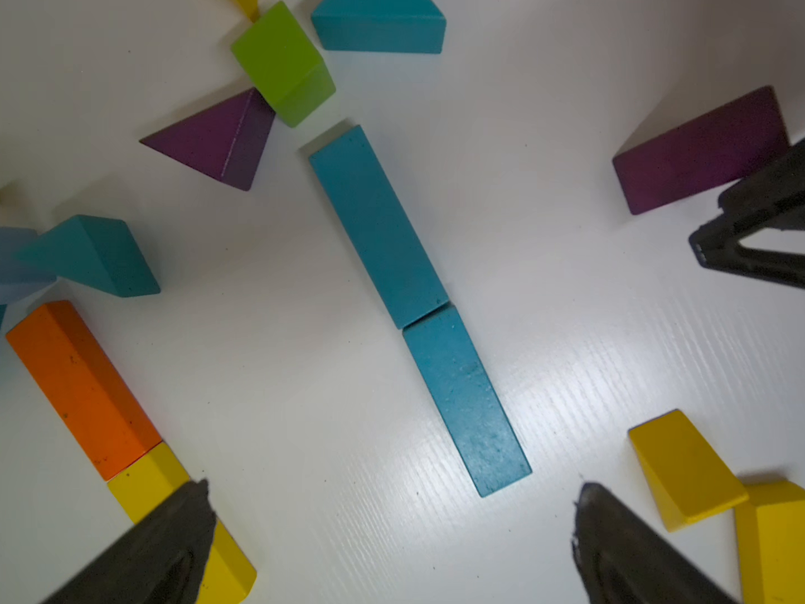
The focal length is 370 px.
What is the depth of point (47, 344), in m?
0.19
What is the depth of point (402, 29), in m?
0.17
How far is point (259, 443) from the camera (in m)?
0.21
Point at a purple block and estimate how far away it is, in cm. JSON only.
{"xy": [708, 153], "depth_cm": 16.1}
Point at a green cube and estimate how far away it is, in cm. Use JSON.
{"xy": [280, 60], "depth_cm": 15.9}
